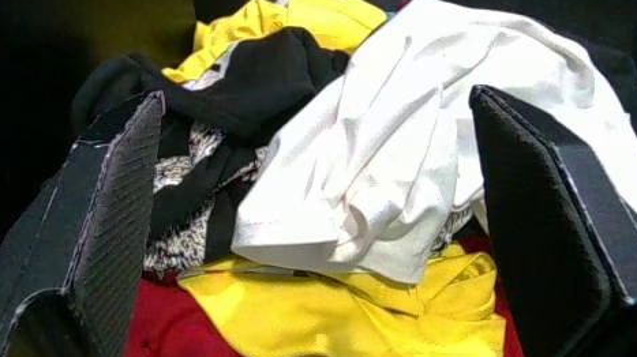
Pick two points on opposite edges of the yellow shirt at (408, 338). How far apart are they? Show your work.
Physical size ~ 14.7 cm
Edges: (235, 349), (503, 332)
Size in pixels = sqrt((503 - 235)**2 + (349 - 332)**2) = 269 px
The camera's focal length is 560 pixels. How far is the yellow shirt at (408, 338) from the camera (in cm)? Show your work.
Distance from the camera = focal length * physical size / size in pixels = 560 * 14.7 / 269 = 30.6 cm
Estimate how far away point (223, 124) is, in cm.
28.8
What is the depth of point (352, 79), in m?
0.293
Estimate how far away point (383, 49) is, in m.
0.300
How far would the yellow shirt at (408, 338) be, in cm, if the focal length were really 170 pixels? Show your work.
Distance from the camera = focal length * physical size / size in pixels = 170 * 14.7 / 269 = 9.3 cm
